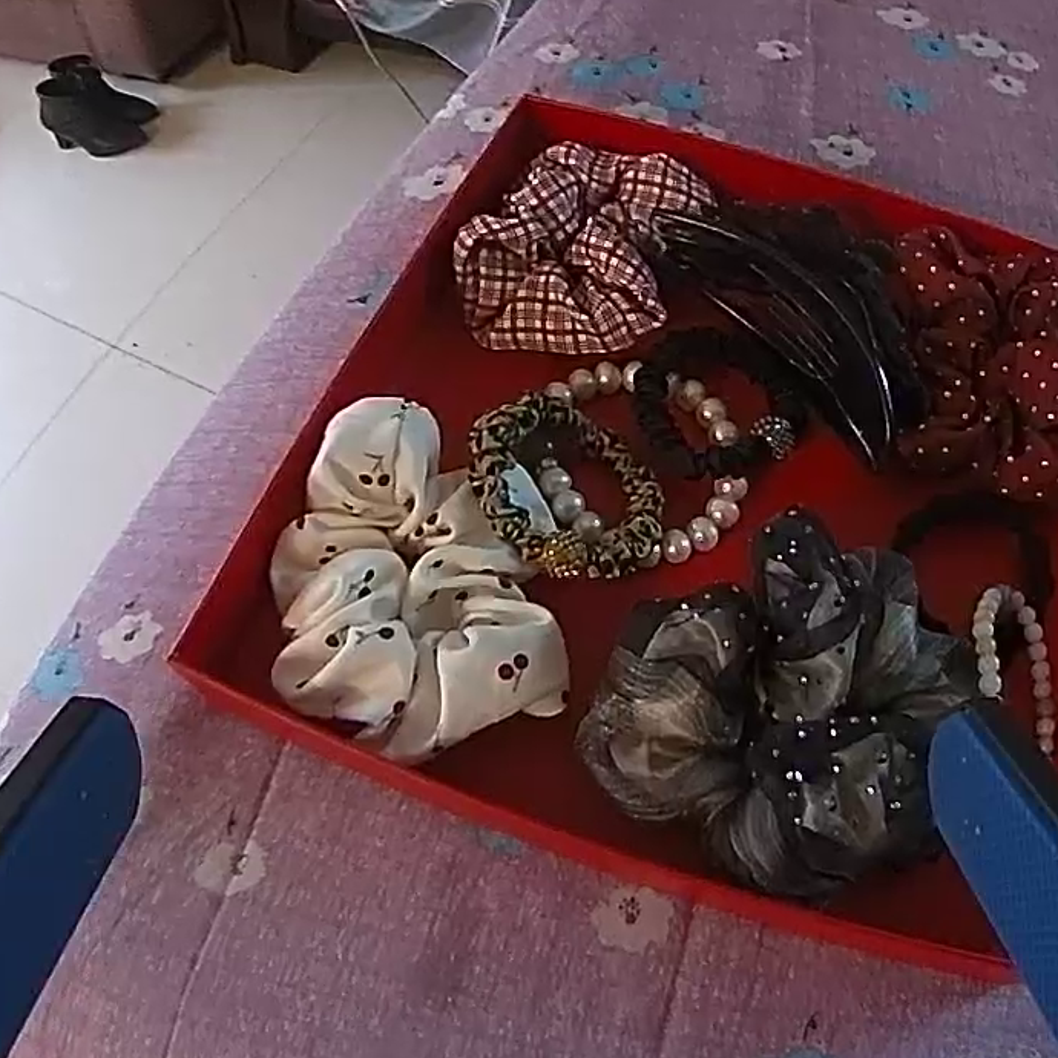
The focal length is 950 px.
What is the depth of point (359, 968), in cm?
20.8
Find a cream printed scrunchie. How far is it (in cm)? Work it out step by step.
Position in the image: (420, 643)
Endpoints: (279, 654), (495, 535)
Size in the image = √((495 − 279)² + (654 − 535)²) = 247 px
Physical size ≈ 6.4 cm
Distance from the camera = focal length × physical size ÷ size in the image = 950 × 6.4 ÷ 247 = 24.6 cm
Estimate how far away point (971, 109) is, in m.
0.391
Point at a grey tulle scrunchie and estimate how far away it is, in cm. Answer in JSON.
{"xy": [778, 712], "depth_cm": 20.3}
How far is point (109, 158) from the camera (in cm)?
164.9
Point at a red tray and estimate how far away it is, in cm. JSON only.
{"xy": [514, 775], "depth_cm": 22.9}
